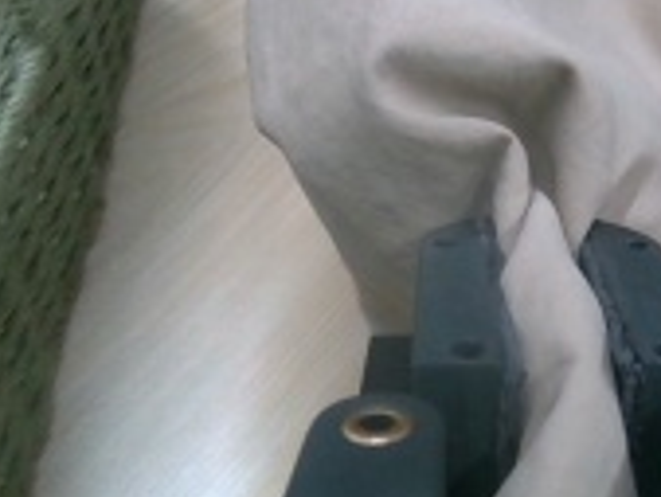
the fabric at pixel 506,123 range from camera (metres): 0.110
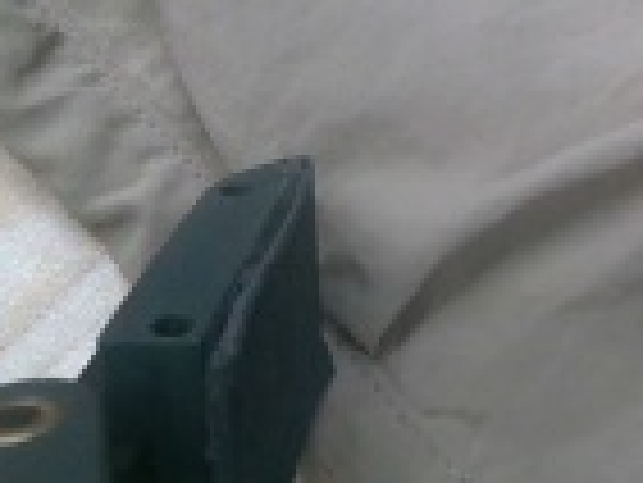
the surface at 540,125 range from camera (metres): 0.105
